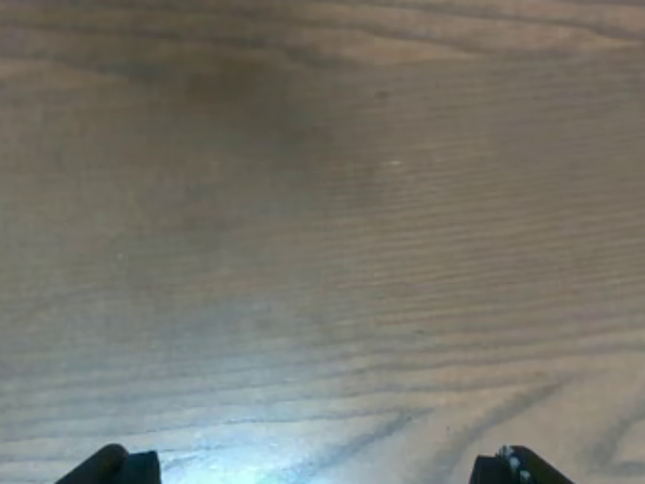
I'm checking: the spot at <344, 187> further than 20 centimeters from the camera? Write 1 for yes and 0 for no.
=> 1
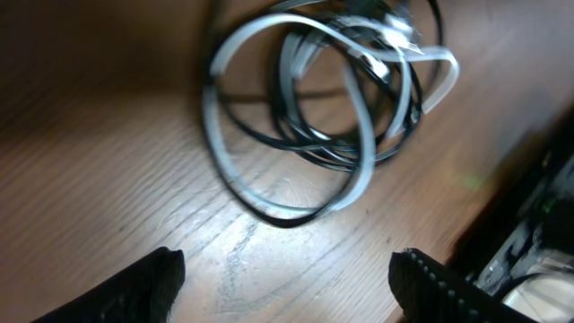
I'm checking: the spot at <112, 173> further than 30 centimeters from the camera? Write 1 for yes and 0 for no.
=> 0
